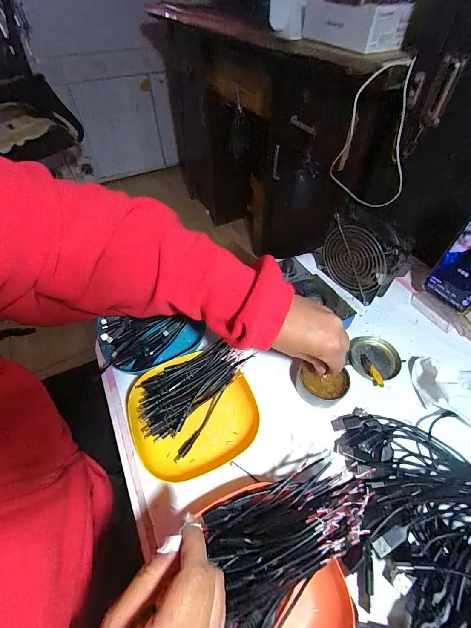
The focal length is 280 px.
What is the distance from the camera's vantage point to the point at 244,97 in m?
0.90

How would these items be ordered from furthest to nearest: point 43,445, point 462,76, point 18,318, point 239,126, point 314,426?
1. point 239,126
2. point 462,76
3. point 314,426
4. point 18,318
5. point 43,445

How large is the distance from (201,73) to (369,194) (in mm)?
846

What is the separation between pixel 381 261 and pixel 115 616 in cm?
46.3

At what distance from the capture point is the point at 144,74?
4.642 ft

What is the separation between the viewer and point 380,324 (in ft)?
1.48

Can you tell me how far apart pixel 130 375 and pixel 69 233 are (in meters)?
0.20

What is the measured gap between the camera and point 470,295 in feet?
1.35

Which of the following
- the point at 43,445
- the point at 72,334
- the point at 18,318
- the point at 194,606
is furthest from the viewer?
the point at 72,334

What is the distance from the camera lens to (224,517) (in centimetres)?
27.0

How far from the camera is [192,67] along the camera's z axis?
103.5cm

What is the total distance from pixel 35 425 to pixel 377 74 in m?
0.62

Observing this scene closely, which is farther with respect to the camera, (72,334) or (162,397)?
(72,334)

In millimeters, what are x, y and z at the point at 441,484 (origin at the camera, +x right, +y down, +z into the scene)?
(212, 176, 293)

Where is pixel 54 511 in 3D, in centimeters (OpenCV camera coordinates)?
(-14.7, 16.0, 23.0)

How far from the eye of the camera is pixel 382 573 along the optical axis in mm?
266

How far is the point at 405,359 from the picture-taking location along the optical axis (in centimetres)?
40.8

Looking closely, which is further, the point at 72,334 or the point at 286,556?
the point at 72,334

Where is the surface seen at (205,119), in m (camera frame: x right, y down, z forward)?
(-0.119, -0.773, 1.127)

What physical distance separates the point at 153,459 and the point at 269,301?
22.0cm

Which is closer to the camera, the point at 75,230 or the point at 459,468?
the point at 75,230

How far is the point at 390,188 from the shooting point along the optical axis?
1.764ft

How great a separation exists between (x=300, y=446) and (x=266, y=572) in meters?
0.12
